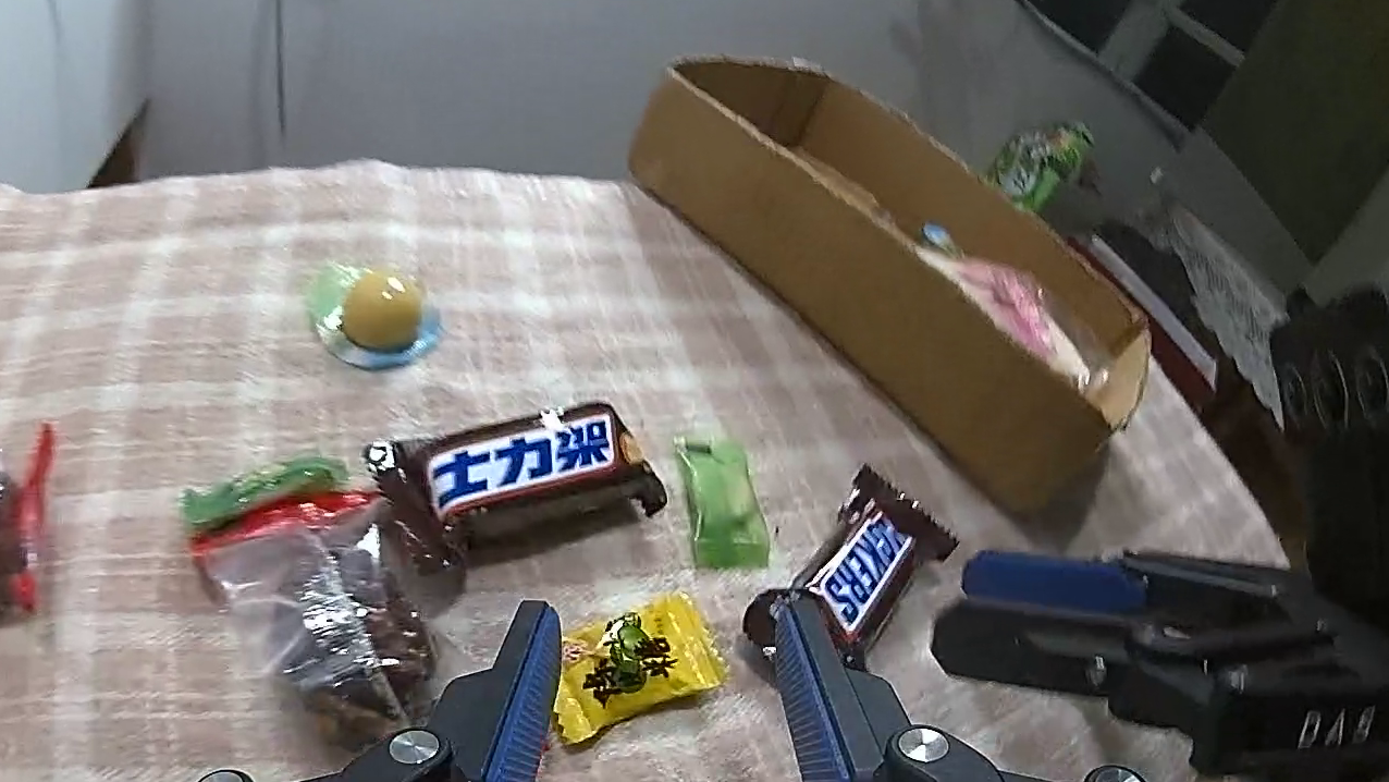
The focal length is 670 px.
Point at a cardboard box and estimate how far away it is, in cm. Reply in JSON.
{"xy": [818, 186], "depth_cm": 23.9}
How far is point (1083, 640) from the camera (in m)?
0.117
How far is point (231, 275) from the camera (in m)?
0.191
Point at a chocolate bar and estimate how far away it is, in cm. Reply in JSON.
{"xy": [491, 481], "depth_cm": 15.8}
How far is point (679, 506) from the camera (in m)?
0.199
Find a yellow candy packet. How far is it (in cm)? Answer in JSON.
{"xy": [654, 654], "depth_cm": 15.7}
